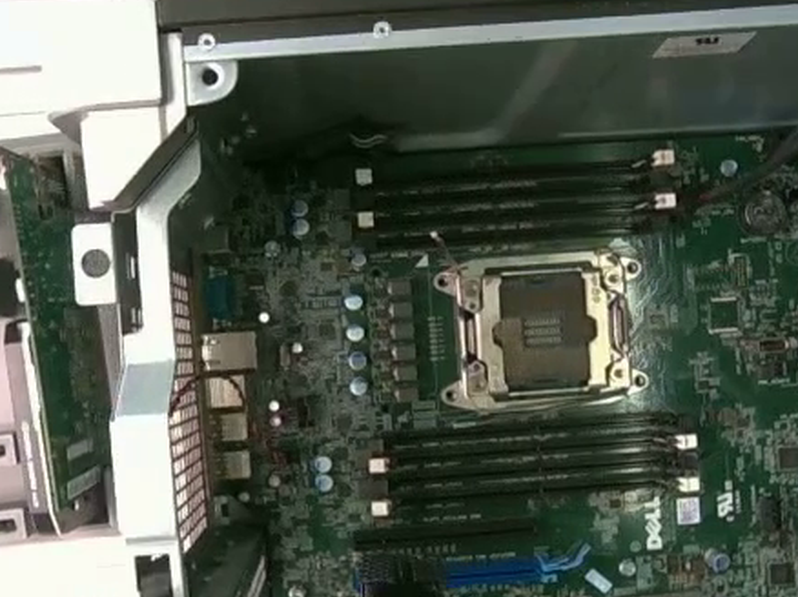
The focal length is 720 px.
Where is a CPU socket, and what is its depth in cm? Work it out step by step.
Location: (543, 319)
Endpoints: (457, 337), (628, 326)
Apparent size = √((628 - 457)² + (337 - 326)²) = 171 px
Physical size ≈ 8.5 cm
Distance from the camera = focal length · physical size / apparent size = 720 · 8.5 / 171 = 35.8 cm
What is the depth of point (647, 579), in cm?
35.8
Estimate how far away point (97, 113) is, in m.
0.205
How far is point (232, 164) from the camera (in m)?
0.279
